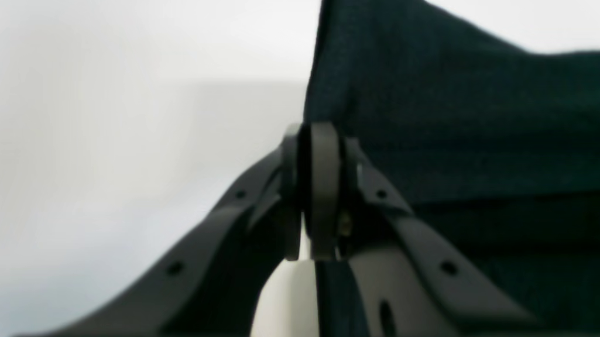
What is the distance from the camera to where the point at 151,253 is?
0.198 m

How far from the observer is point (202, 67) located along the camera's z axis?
0.723 ft

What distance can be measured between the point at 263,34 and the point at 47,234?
0.632 feet

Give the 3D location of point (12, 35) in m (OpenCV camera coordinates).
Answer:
(-0.226, -0.105, 0.256)

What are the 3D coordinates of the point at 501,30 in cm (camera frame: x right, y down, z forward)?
(12.7, -8.7, 19.2)

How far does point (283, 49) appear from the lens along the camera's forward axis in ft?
0.698

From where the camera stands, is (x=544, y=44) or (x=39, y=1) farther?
(x=39, y=1)

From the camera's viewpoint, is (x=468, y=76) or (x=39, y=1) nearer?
(x=468, y=76)

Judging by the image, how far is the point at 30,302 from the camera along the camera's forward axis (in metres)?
0.204

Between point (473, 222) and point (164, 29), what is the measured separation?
0.240 meters

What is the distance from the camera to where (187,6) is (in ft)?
0.768

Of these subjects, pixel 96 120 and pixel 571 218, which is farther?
pixel 96 120

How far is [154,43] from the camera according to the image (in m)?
0.231

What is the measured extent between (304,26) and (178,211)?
146 millimetres

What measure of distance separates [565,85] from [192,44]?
0.771 ft

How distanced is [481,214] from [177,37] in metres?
0.228

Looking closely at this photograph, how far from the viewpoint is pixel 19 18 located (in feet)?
0.850

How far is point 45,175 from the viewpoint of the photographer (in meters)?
0.222

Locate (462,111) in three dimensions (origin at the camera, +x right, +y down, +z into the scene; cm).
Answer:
(9.0, -3.2, 17.0)

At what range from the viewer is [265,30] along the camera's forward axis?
0.218 m

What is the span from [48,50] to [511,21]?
329 millimetres
